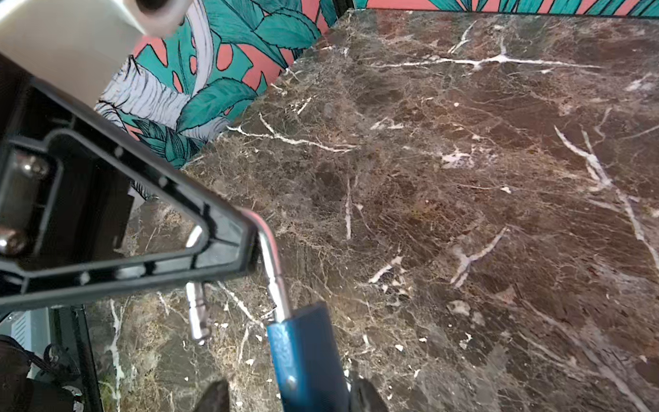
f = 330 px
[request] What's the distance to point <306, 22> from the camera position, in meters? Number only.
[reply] 0.702
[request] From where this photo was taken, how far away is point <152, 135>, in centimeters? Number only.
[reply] 56.7
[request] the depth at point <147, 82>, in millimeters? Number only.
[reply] 529
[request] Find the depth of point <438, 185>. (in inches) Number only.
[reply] 14.5
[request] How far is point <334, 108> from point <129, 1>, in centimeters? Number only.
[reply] 41.7
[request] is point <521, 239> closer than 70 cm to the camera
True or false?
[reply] true
